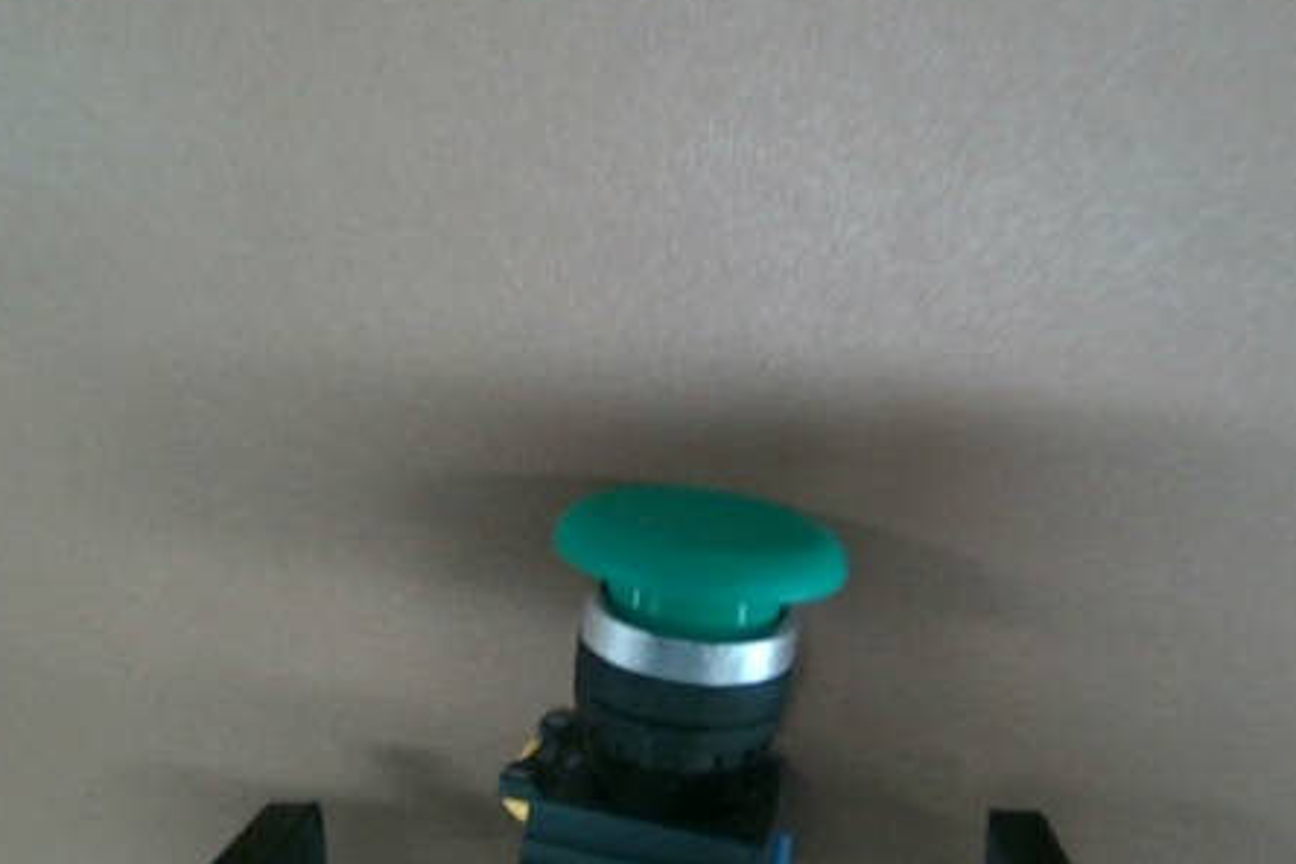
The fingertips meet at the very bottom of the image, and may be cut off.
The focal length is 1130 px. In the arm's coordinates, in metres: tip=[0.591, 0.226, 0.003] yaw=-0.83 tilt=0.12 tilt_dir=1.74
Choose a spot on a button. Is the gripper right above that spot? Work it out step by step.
Button: pixel (678, 745)
Where the gripper would land: (665, 838)
Gap right in the picture ≈ 0.005 m
Gap up in the picture ≈ 0.019 m
Picture right, in the arm's axes = (cos(yaw), sin(yaw)) = (cos(-0.83), sin(-0.83)) = (0.675, -0.738)
Picture up, in the arm's axes = (-sin(yaw), cos(yaw)) = (0.738, 0.675)
Move = gap right × picture right + gap up × picture up = 0.005 × (0.675, -0.738) + 0.019 × (0.738, 0.675) = (0.017, 0.009) m
Target = tip + move = (0.591, 0.226) + (0.017, 0.009) = (0.608, 0.235) m
Length of the move = √(0.017² + 0.009²) = 0.019 m
Lined up (within 0.02 m)? 0.019 < 0.02, so yes
